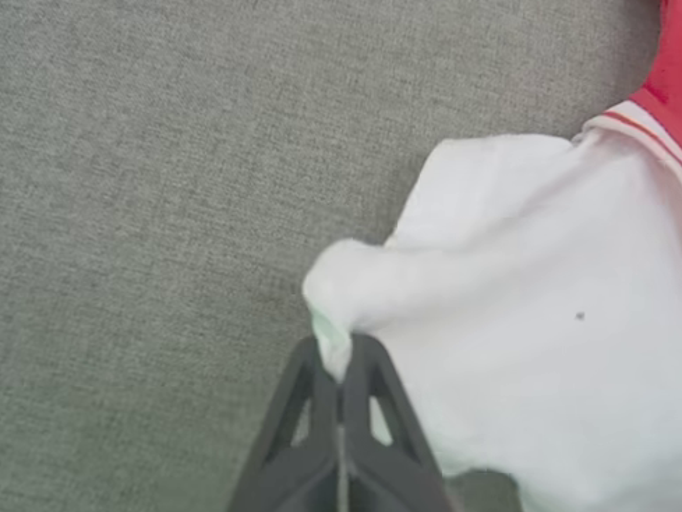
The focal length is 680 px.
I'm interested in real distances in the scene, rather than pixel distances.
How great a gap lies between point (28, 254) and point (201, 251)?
0.135 feet

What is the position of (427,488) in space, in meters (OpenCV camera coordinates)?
(0.010, 0.026, 0.075)

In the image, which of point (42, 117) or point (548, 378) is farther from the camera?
point (42, 117)

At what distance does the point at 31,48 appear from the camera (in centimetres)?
19.0

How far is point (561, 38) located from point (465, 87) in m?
0.046

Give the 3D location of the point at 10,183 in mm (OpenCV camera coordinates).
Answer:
(-83, -18, 173)

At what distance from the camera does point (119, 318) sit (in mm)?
166

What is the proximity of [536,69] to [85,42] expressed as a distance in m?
0.138

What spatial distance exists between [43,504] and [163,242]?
67 millimetres

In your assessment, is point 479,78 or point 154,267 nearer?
point 154,267

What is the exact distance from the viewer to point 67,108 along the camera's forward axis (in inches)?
7.26

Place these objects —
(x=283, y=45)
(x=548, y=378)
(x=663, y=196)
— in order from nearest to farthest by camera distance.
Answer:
(x=548, y=378)
(x=663, y=196)
(x=283, y=45)

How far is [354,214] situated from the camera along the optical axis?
7.41 inches

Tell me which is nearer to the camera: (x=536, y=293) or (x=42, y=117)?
(x=536, y=293)

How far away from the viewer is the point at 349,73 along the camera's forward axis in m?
0.208

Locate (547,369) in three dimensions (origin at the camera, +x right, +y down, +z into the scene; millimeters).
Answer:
(43, 24, 140)

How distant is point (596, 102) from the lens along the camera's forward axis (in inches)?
8.77

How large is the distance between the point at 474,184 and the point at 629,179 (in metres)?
0.040

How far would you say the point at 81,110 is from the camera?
185mm

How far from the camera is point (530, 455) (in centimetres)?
13.4

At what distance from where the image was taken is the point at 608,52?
0.772 feet

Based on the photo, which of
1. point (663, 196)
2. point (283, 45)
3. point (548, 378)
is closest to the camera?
point (548, 378)
